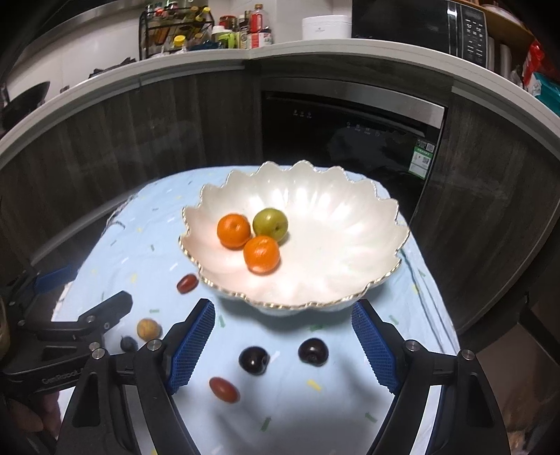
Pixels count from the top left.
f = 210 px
From the camera, how far is the green fruit @ (271, 223) (cm)? 27
From the camera's point of view, is the glossy dark plum @ (314, 351) or the small fruit @ (261, 251) farther away? small fruit
How far should the jaws open to grab the small fruit @ (261, 251) (cm)? 4
